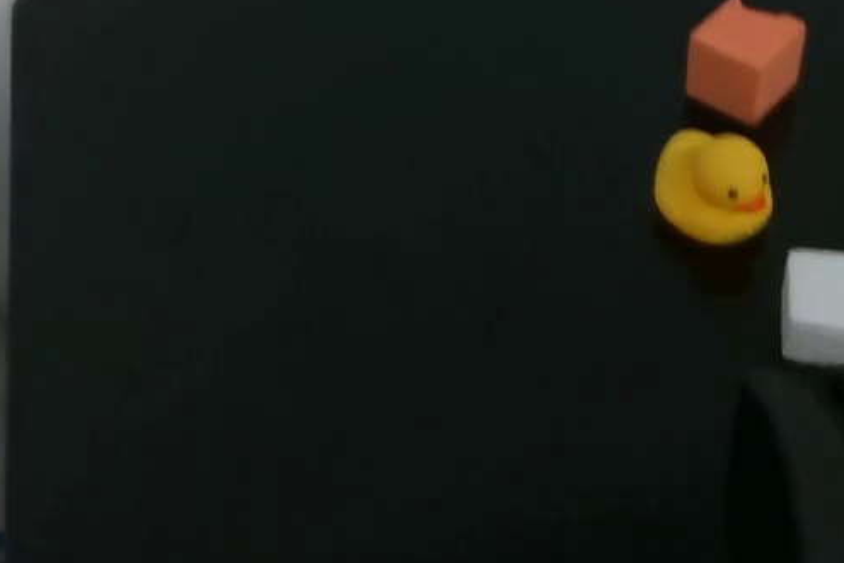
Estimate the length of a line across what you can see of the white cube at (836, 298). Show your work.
Real size ~ 4.4 cm
Endpoints: (834, 364), (838, 252)
Size in pixels = sqrt((838 - 834)**2 + (364 - 252)**2) = 112 px
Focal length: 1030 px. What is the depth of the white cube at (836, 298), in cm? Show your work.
Depth = focal length * real size / size in pixels = 1030 * 4.4 / 112 = 40.5 cm
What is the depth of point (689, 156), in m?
0.45
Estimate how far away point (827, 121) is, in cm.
48.5
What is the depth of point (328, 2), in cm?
59.6
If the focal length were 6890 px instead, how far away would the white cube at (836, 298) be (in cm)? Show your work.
Depth = focal length * real size / size in pixels = 6890 * 4.4 / 112 = 270.7 cm
